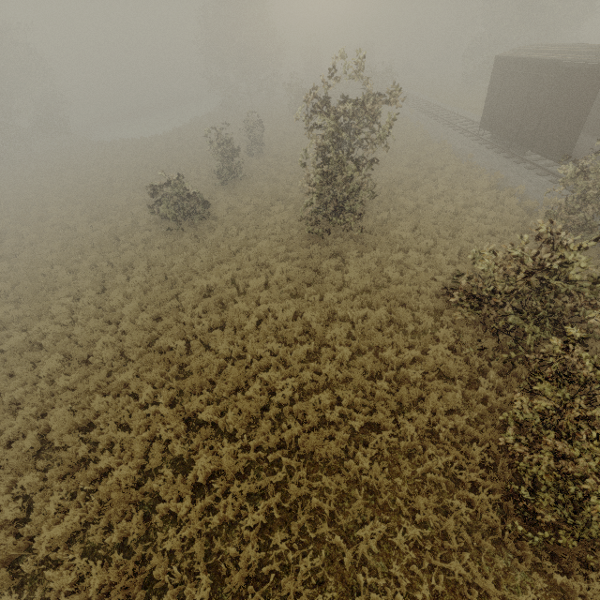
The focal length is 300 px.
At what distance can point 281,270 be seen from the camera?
12.7 meters

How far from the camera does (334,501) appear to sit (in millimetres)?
6559

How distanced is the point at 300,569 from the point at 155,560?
2.92 m

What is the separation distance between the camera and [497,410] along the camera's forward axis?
7625mm

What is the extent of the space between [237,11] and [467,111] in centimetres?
2874

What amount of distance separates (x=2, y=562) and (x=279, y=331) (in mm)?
8244

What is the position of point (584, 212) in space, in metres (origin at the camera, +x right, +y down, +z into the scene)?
(10.17, -3.13, 10.73)

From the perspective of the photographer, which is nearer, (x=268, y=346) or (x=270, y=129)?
(x=268, y=346)

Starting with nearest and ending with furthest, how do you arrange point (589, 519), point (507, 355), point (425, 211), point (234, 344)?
1. point (589, 519)
2. point (507, 355)
3. point (234, 344)
4. point (425, 211)

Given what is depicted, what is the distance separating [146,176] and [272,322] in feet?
77.2

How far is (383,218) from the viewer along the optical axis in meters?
15.1

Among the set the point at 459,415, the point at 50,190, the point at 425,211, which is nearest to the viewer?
the point at 459,415

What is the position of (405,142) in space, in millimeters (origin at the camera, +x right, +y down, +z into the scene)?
(8405, -12513, 23906)

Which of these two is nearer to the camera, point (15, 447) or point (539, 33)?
point (15, 447)

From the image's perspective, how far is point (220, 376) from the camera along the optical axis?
9367 mm

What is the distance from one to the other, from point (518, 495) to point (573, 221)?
36.1 feet

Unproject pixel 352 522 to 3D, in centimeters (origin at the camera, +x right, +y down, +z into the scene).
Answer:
(111, 466, 628)

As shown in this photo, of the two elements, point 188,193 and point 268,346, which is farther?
point 188,193

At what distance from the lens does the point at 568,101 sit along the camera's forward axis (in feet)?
42.8

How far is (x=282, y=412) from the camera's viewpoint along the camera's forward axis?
8.36 meters

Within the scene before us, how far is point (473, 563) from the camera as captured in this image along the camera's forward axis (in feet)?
18.2

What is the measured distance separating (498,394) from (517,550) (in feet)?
11.1

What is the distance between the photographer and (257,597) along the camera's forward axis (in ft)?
18.0
